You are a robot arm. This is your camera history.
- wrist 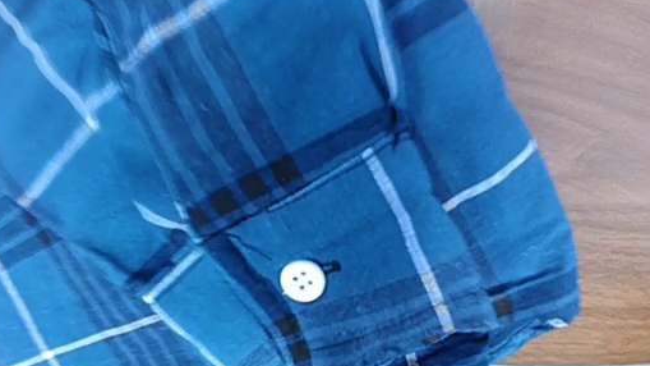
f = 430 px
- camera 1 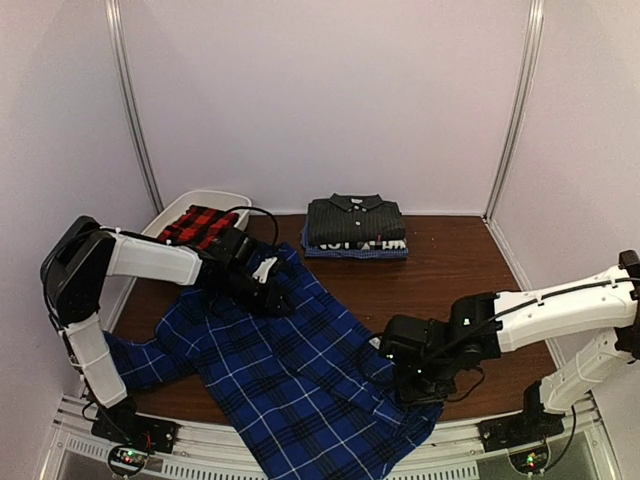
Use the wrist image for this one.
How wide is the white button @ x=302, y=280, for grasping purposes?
1.4 cm
